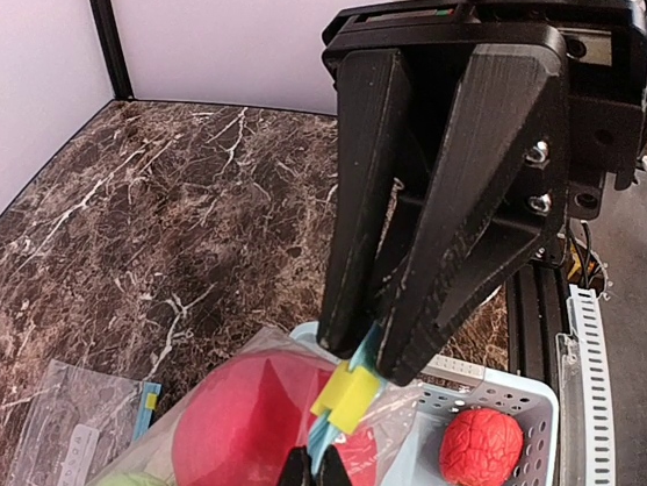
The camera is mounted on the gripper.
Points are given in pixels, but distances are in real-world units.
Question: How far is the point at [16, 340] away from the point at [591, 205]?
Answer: roughly 50.2 cm

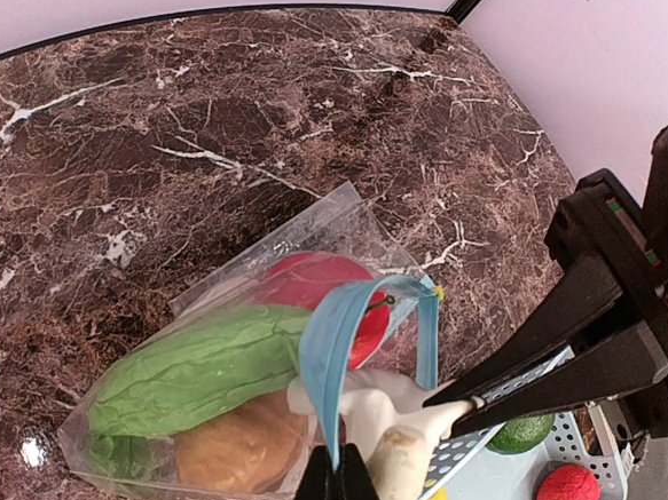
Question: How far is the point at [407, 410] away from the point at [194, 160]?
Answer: roughly 26.6 cm

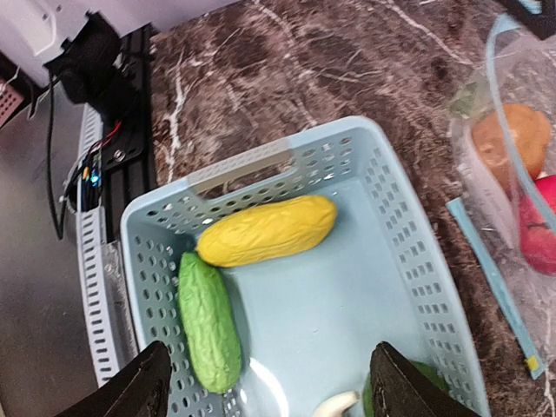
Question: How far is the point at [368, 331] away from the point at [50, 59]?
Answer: roughly 41.0 cm

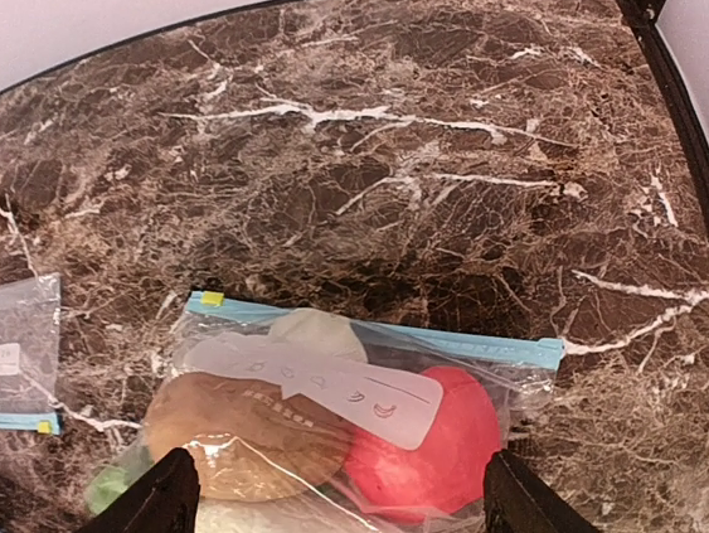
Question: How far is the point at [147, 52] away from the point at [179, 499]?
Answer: roughly 42.3 cm

